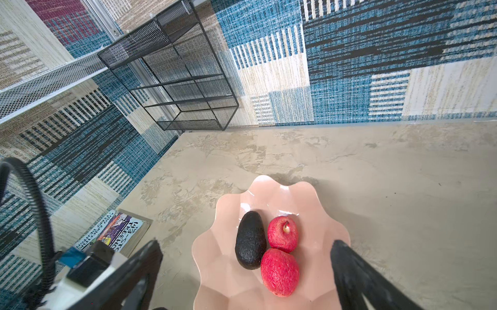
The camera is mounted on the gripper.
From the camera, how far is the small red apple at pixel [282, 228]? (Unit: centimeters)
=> 29.0 centimeters
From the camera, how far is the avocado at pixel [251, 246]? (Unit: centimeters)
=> 29.0 centimeters
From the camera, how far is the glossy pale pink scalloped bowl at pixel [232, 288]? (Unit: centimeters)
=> 28.7 centimeters
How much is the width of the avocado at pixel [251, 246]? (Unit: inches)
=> 2.0 inches
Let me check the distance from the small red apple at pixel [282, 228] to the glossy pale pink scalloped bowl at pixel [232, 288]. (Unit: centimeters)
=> 12.4 centimeters
